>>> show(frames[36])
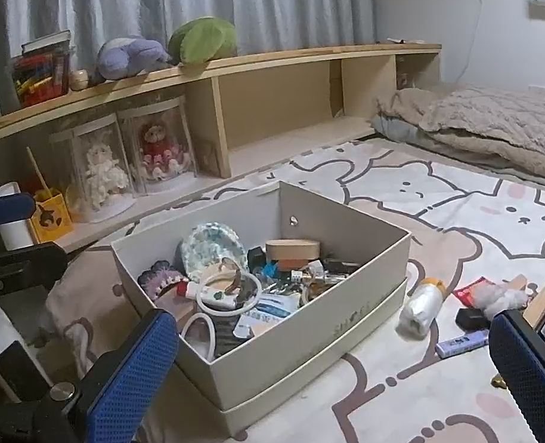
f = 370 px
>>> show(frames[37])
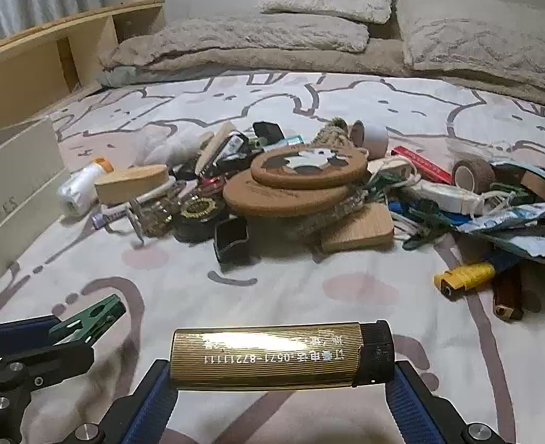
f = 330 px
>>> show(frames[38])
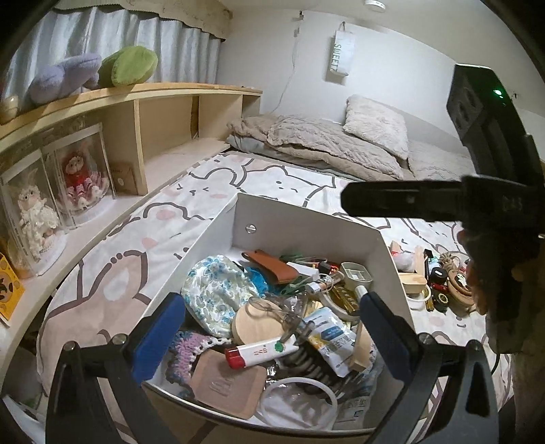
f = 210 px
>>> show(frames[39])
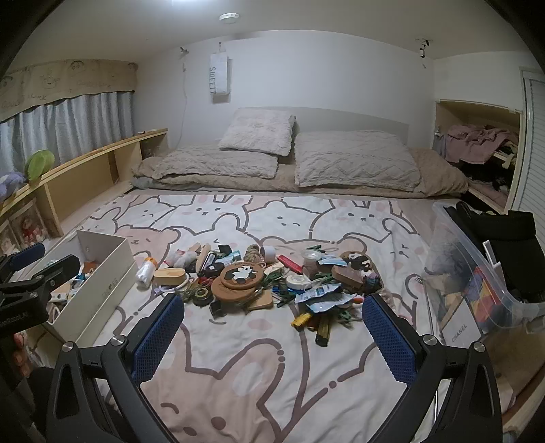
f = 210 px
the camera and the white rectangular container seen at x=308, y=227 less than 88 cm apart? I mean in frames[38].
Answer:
yes
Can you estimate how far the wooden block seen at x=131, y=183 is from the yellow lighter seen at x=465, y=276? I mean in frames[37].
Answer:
roughly 29.3 cm
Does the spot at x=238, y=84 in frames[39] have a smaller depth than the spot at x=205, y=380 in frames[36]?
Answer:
no
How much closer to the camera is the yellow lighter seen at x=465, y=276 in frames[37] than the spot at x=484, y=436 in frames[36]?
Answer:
9.4 cm
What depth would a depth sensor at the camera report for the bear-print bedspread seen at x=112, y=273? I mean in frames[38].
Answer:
roughly 27.4 cm
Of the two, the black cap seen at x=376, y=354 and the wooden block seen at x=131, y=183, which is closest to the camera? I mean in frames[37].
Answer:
the black cap
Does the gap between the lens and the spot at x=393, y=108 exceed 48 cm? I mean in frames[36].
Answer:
yes
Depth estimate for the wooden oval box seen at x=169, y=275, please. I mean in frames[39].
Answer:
roughly 44.2 cm
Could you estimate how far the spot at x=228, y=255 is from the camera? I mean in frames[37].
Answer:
roughly 22.7 cm
